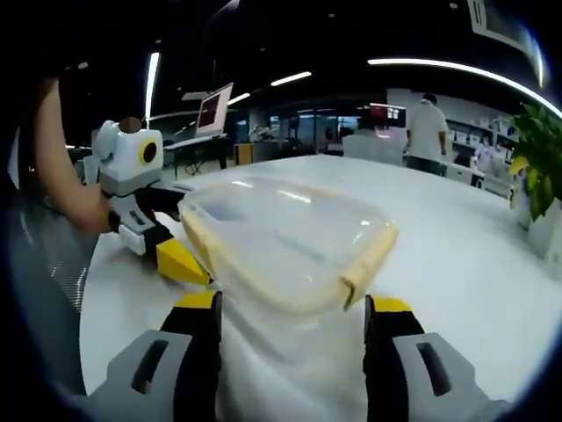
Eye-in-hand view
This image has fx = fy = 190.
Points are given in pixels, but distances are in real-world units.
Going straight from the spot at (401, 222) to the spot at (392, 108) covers 319.4 centimeters.
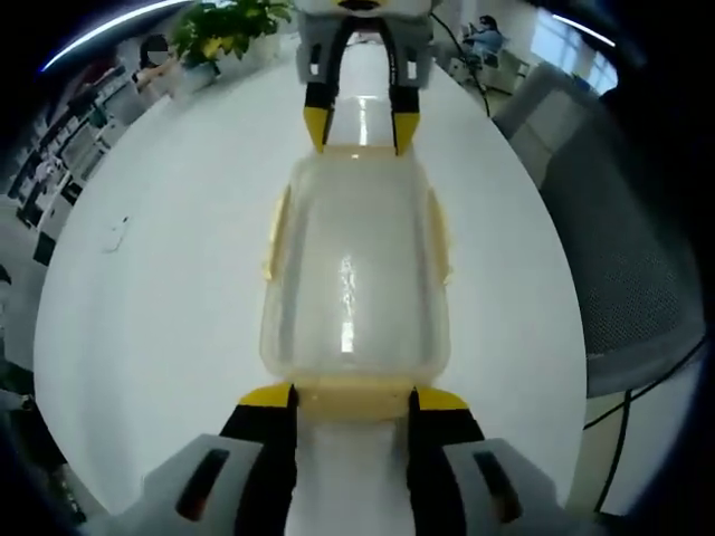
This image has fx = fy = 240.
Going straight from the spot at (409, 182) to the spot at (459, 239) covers 7.0 centimeters.
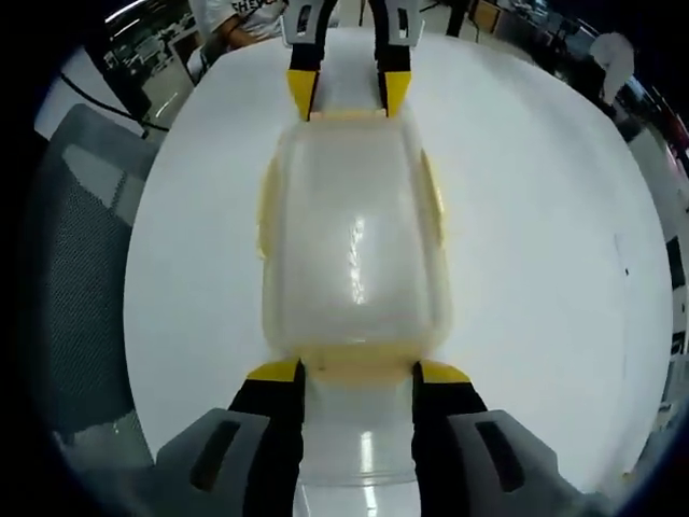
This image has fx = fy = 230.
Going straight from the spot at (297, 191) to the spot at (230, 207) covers 5.4 centimeters.
